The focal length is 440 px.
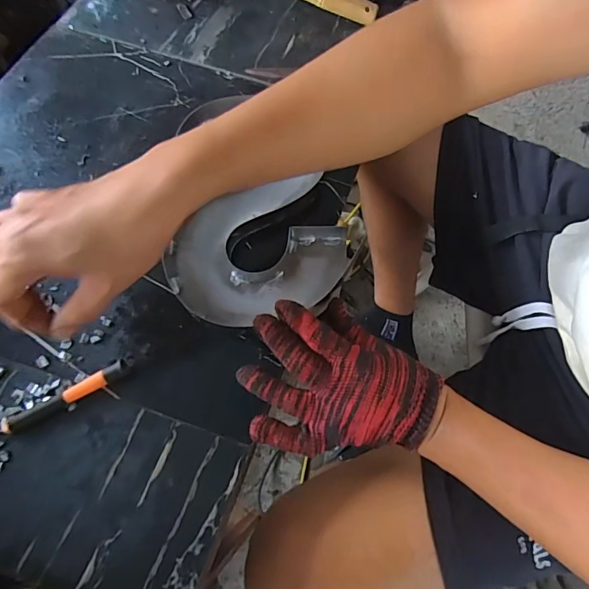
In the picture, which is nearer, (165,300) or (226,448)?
(226,448)

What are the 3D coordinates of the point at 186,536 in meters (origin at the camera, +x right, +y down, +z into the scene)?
(-0.077, 0.175, 0.356)

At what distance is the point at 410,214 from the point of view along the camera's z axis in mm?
670

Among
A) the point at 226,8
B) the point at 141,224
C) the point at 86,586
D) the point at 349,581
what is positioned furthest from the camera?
the point at 226,8

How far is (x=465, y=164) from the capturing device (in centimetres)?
53.3

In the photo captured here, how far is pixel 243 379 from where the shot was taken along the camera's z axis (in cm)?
38.2

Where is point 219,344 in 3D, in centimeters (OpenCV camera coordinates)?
(-6.4, 4.2, 40.4)

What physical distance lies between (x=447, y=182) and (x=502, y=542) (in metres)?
0.389

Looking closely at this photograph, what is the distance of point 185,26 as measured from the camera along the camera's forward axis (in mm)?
534

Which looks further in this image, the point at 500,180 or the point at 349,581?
the point at 500,180

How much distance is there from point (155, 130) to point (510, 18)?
1.216ft

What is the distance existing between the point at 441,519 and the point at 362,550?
0.236 feet

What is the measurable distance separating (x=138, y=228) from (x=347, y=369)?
0.183 metres

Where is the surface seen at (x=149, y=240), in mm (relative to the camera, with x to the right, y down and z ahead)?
(-92, -36, 292)

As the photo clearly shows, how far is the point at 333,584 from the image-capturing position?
0.385 meters

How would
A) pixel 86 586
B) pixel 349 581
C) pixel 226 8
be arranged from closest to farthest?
1. pixel 86 586
2. pixel 349 581
3. pixel 226 8

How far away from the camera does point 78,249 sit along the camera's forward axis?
275 millimetres

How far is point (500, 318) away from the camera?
50.5 cm

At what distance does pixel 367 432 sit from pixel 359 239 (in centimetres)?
62.3

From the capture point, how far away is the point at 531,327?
1.460 ft

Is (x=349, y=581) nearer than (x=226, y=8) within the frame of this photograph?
Yes

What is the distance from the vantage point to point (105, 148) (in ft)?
1.562

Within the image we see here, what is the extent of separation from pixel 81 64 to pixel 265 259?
327 millimetres
